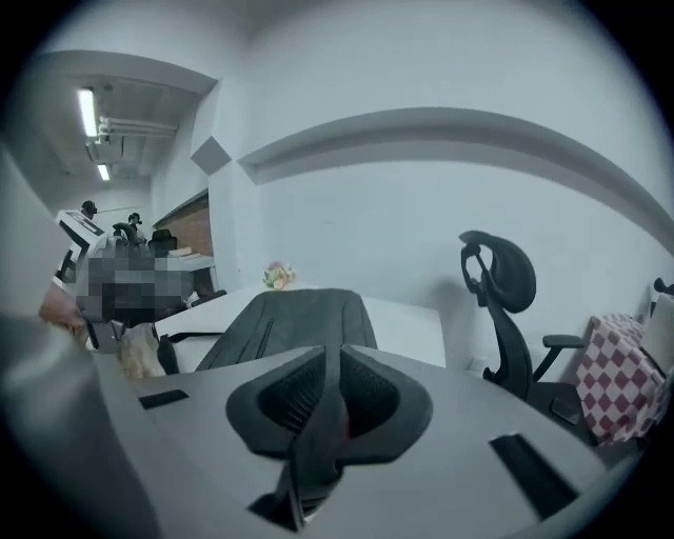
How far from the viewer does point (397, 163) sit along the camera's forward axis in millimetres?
604

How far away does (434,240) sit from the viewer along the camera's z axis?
2.031 feet

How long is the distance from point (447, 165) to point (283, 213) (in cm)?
89.2

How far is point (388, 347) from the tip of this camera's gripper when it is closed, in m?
0.314

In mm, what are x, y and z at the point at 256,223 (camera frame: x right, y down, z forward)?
(-554, -309, 1027)

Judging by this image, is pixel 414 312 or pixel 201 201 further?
pixel 201 201

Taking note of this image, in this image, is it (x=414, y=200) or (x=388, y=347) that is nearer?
(x=388, y=347)

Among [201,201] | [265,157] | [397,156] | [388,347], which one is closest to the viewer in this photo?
[388,347]

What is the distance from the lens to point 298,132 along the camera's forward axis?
0.599 metres

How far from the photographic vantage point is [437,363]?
0.940 ft

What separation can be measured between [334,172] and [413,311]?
72.9 cm

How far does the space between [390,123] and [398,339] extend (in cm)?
81.2

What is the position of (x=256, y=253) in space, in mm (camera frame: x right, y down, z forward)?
(-563, -104, 1062)

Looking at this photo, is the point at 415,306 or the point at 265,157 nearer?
the point at 415,306

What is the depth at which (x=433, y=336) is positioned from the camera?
1.232ft

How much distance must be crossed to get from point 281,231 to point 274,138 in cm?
53.5

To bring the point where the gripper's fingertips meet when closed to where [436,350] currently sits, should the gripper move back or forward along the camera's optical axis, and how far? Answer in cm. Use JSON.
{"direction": "forward", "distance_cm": 22.2}

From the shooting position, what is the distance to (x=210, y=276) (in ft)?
4.502

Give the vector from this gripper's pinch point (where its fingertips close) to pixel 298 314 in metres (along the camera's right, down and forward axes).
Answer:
(-0.081, 0.057, 0.256)

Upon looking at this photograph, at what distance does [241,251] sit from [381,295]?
918 millimetres

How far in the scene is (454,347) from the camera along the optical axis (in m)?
0.664

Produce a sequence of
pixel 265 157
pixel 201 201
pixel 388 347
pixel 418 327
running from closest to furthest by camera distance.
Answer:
pixel 388 347, pixel 418 327, pixel 265 157, pixel 201 201

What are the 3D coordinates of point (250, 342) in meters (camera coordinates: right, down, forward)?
(-0.168, 0.147, 0.274)

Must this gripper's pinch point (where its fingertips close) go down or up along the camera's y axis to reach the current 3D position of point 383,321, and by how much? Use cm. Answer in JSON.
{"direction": "down", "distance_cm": 11.1}

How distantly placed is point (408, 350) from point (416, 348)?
2.4cm

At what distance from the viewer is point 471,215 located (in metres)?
0.525

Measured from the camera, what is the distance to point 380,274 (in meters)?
0.760
